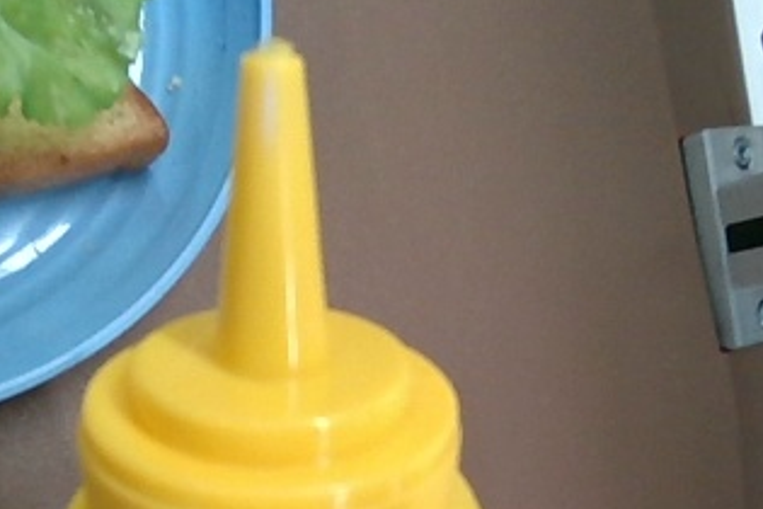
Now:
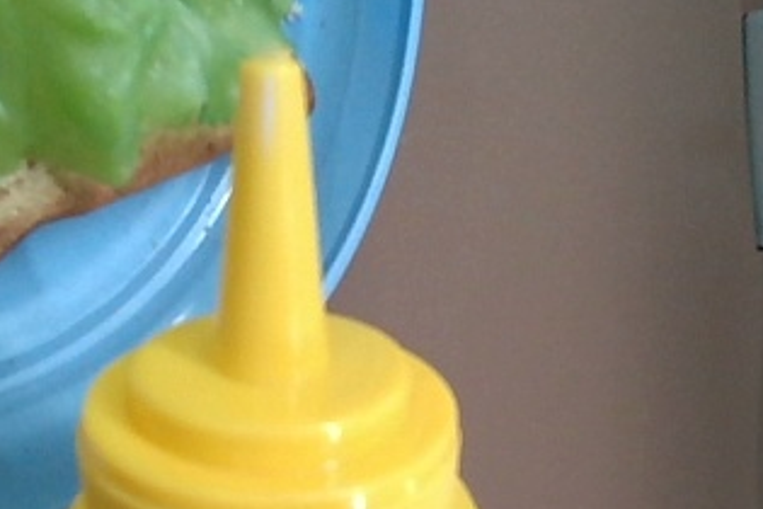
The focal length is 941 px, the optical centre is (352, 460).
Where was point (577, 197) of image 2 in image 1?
[495, 276]
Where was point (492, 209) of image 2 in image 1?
[397, 274]
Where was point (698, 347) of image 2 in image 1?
[657, 438]
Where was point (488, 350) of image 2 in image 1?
hidden
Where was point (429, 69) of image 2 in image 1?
[326, 150]
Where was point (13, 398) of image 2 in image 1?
out of view
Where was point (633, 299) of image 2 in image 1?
[569, 378]
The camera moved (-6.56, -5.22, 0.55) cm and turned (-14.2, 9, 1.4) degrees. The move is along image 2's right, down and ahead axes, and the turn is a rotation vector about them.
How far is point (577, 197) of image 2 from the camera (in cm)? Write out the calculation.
Same point in image 1: (495, 276)
Lens distortion: small
Corrected for the turn = (495, 276) rotated by (14.2, -9, -1.4) degrees = (343, 17)
Disparity in x = 343 - 577 = -234 px
Pixels from centre = 343 - 352 = -9 px
Depth = (focal length * move right - pixels from centre * move ahead) / disparity = (941 * (-6.56) - (-9) * 0.55) / (-234) = (-6172.96 - (-4.95)) / (-234) = -6168.01 / (-234) = 26.4 cm
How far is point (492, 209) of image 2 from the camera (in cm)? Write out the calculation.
Same point in image 1: (397, 274)
Lens distortion: small
Corrected for the turn = (397, 274) rotated by (14.2, -9, -1.4) degrees = (237, 12)
Disparity in x = 237 - 492 = -255 px
Pixels from centre = 237 - 352 = -115 px
Depth = (focal length * move right - pixels from centre * move ahead) / disparity = (941 * (-6.56) - (-115) * 0.55) / (-255) = (-6172.96 - (-63.25)) / (-255) = -6109.71 / (-255) = 24.0 cm
